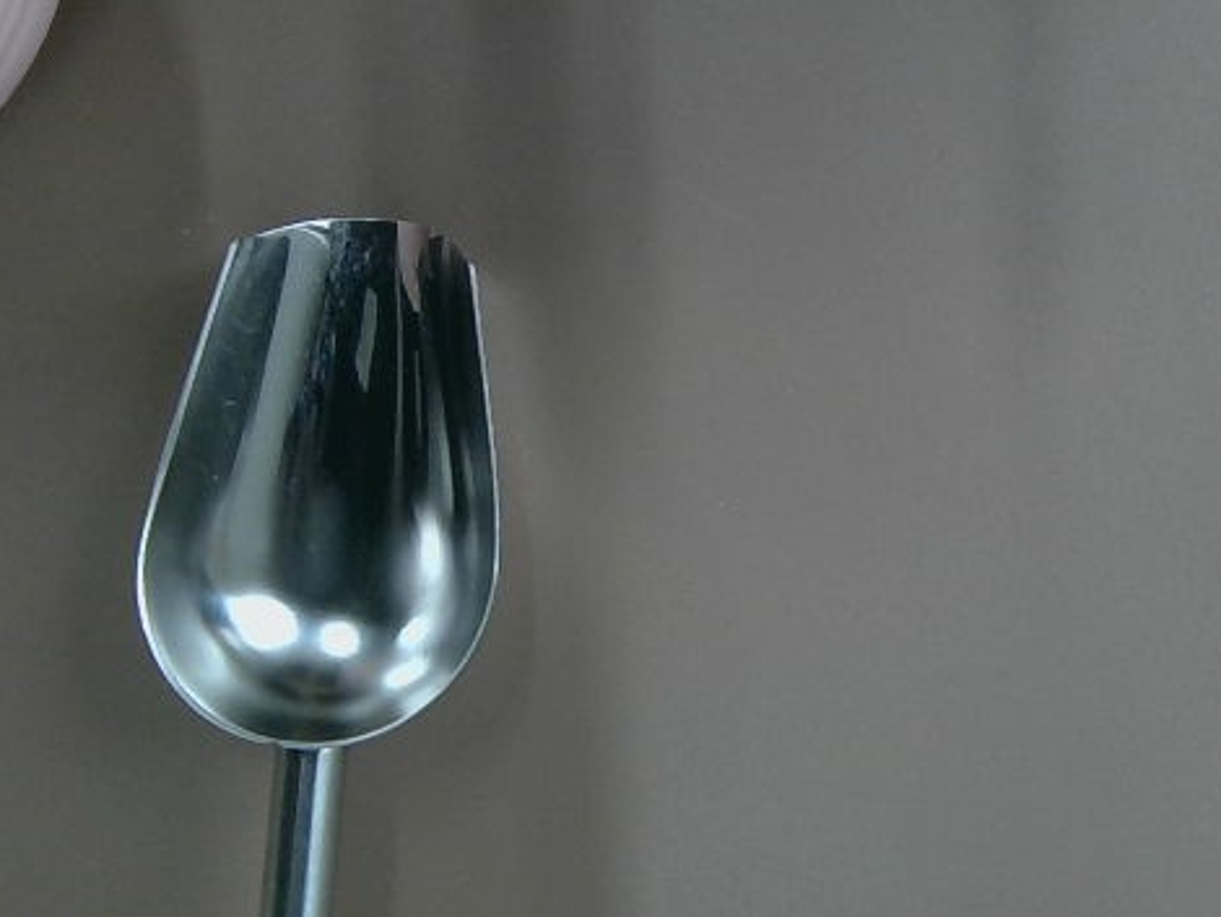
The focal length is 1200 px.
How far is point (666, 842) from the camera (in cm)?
37.2
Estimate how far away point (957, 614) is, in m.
0.363
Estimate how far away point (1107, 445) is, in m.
0.357
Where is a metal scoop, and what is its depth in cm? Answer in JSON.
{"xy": [320, 520], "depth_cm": 33.2}
